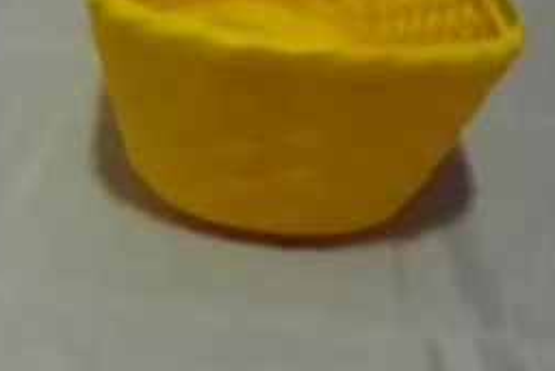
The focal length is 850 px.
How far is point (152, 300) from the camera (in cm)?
34.0
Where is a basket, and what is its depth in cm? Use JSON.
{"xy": [295, 144], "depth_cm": 32.2}
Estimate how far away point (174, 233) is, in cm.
36.6
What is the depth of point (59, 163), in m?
0.386
